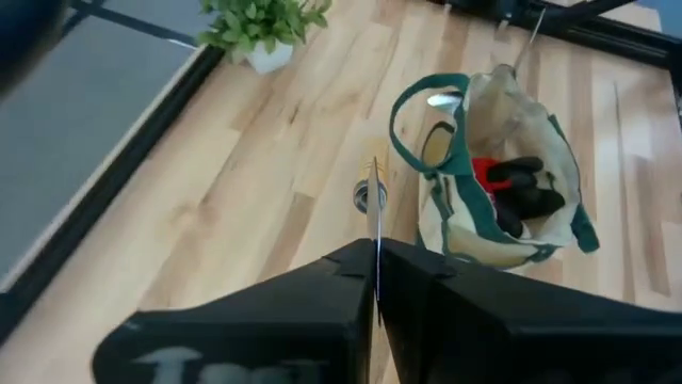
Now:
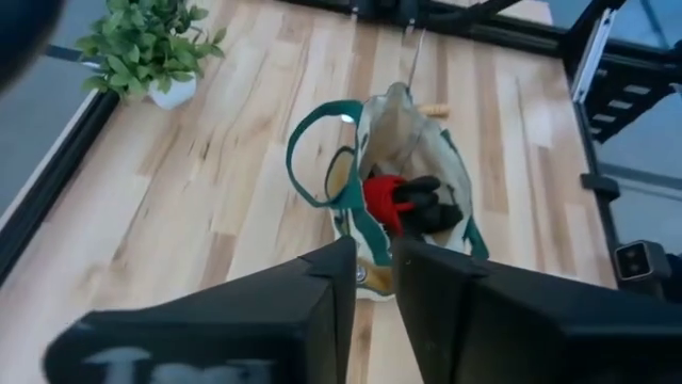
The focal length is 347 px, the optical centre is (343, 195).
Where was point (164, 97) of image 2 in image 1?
[265, 59]
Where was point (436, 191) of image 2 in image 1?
[536, 174]
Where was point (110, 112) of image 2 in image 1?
[211, 70]
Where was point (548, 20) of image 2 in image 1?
[656, 27]
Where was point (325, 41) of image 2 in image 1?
[417, 27]
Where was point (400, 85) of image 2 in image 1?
[505, 68]
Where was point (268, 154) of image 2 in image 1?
[352, 126]
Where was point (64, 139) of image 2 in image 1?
[171, 87]
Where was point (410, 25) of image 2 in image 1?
[506, 19]
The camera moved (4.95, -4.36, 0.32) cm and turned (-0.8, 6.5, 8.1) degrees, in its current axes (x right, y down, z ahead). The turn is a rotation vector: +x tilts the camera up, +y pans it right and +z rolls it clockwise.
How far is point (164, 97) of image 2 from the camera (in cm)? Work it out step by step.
In image 1: (265, 59)
Lens distortion: small
Without the rotation = (265, 59) rotated by (0.8, -6.5, -8.1) degrees = (202, 64)
Parallax in x = 202 - 164 = 38 px
Pixels from centre = 202 - 343 = -141 px
Depth = (focal length * move right - pixels from centre * move ahead) / parallax = (347 * 4.95 - (-141) * 0.32) / 38 = (1717.65 - (-45.12)) / 38 = 1762.77 / 38 = 46.4 cm
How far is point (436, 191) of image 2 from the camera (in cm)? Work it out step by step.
In image 1: (536, 174)
Lens distortion: small
Without the rotation = (536, 174) rotated by (0.8, -6.5, -8.1) degrees = (483, 147)
Parallax in x = 483 - 436 = 47 px
Pixels from centre = 483 - 343 = 140 px
Depth = (focal length * move right - pixels from centre * move ahead) / parallax = (347 * 4.95 - 140 * 0.32) / 47 = (1717.65 - 44.8) / 47 = 1672.85 / 47 = 35.6 cm
